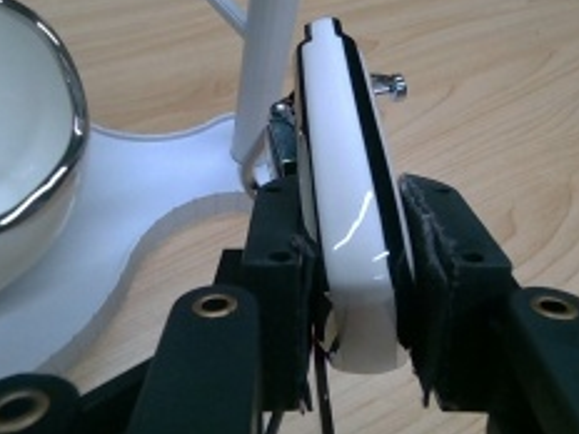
1. Could you estimate how far the surface at 450,397 is from the camera?
Roughly 8.2cm.
2. For this image, determine the depth of the post at pixel 280,8.
Roughly 20.2cm.
3. Please tell me the depth of the surface at 340,243 as seen from the camera.
Roughly 8.7cm.
